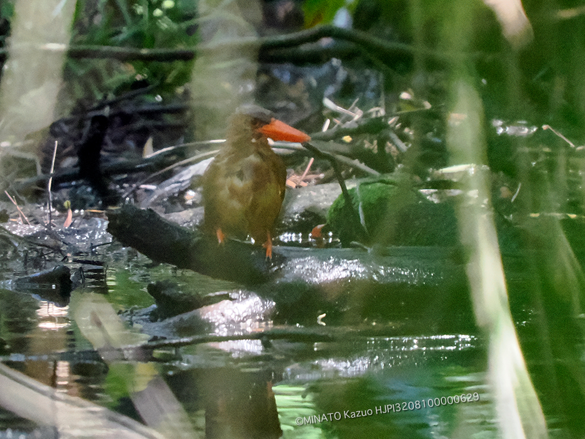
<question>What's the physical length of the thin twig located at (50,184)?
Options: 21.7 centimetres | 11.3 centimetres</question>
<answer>11.3 centimetres</answer>
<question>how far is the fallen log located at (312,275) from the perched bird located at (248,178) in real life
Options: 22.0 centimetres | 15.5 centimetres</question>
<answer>15.5 centimetres</answer>
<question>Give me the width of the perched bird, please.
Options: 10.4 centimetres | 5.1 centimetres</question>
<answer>10.4 centimetres</answer>
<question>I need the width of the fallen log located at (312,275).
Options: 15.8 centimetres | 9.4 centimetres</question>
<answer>9.4 centimetres</answer>
